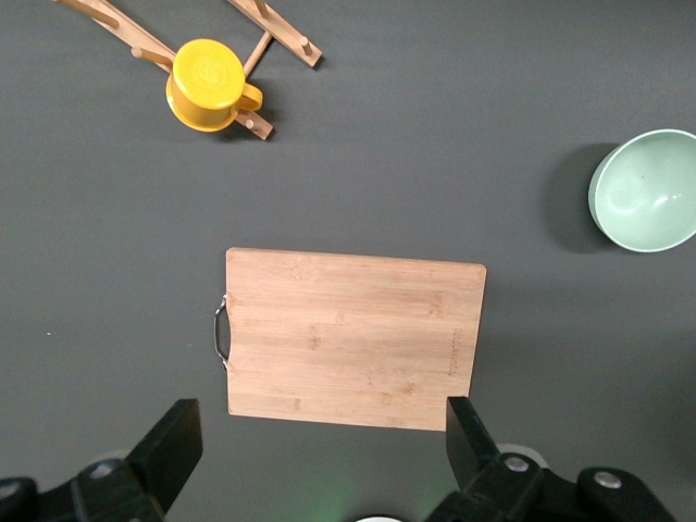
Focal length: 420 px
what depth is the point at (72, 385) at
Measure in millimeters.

603 millimeters

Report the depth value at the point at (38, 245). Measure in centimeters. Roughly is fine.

56 centimeters

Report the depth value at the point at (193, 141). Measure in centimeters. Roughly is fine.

52 centimeters

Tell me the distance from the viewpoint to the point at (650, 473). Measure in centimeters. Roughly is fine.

61 centimeters

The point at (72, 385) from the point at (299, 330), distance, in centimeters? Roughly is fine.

35 centimeters

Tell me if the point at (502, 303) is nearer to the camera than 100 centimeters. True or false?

True

